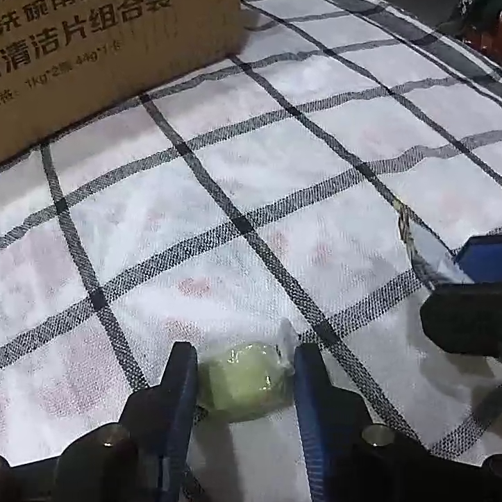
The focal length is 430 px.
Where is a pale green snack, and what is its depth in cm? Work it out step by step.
Position in the image: (243, 382)
Opposite edges: (237, 345), (251, 418)
Span in pixels = sqrt((251 - 237)**2 + (418 - 345)**2) = 74 px
Physical span ~ 2.2 cm
Distance from the camera = focal length * physical span / span in pixels = 430 * 2.2 / 74 = 12.8 cm
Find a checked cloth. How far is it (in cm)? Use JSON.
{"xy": [223, 204], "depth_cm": 17.3}
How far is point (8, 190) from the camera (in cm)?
18.6
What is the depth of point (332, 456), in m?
0.075
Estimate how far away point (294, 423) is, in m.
0.119
